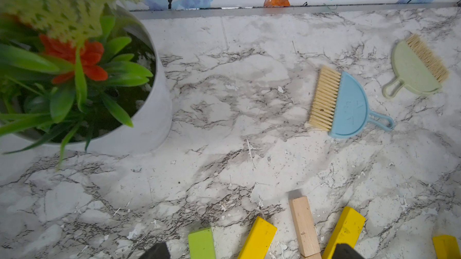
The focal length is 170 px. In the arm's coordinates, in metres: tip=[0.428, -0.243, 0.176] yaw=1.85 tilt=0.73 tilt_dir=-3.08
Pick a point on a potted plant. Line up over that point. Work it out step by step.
Potted plant: at (85, 94)
Spot straight below the gripper: (228, 218)
Error right in the image ≈ -0.101 m
Error up in the image ≈ 0.085 m
Image right, in the arm's axes = (cos(yaw), sin(yaw)) = (cos(1.85), sin(1.85)) = (-0.276, 0.961)
Image up, in the arm's axes = (-sin(yaw), cos(yaw)) = (-0.961, -0.276)
Move = error right × image right + error up × image up = -0.101 × (-0.276, 0.961) + 0.085 × (-0.961, -0.276) = (-0.054, -0.121) m
Goal = tip + move = (0.428, -0.243) + (-0.054, -0.121) = (0.374, -0.364) m
Distance to move = √((-0.054)² + (-0.121)²) = 0.133 m
Lined up already (within 0.02 m)? 0.133 ≥ 0.02, so no
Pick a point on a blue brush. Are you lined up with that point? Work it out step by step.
Blue brush: at (340, 111)
Spot straight below the gripper: (228, 218)
Error right in the image ≈ 0.191 m
Error up in the image ≈ 0.165 m
Image right, in the arm's axes = (cos(yaw), sin(yaw)) = (cos(1.85), sin(1.85)) = (-0.276, 0.961)
Image up, in the arm's axes = (-sin(yaw), cos(yaw)) = (-0.961, -0.276)
Move = error right × image right + error up × image up = 0.191 × (-0.276, 0.961) + 0.165 × (-0.961, -0.276) = (-0.211, 0.138) m
Goal = tip + move = (0.428, -0.243) + (-0.211, 0.138) = (0.217, -0.105) m
Distance to move = √((-0.211)² + 0.138²) = 0.252 m
Lined up (within 0.02 m)? 0.252 ≥ 0.02, so no
